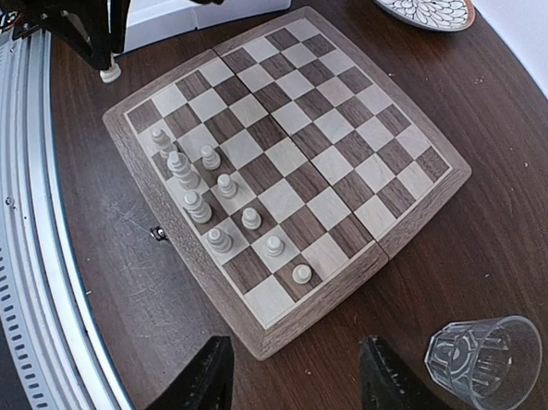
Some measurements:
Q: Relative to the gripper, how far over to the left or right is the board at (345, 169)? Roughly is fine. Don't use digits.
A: Right five centimetres
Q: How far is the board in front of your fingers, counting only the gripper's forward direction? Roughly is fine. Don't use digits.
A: Twenty-one centimetres
